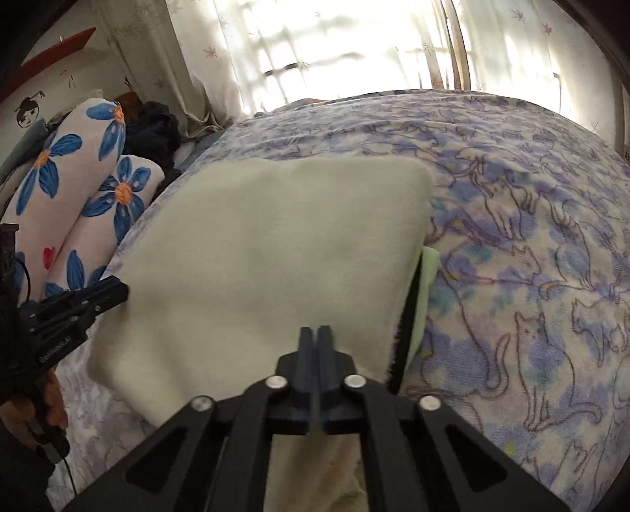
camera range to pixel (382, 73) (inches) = 26.2
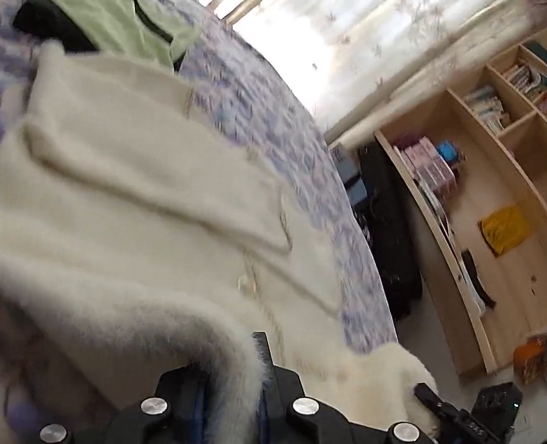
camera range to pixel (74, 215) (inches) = 8.2
